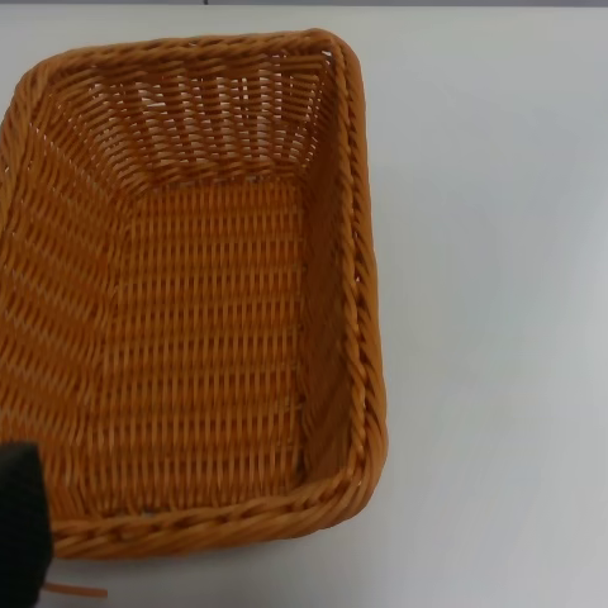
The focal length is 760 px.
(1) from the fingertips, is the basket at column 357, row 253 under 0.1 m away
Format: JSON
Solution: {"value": false}
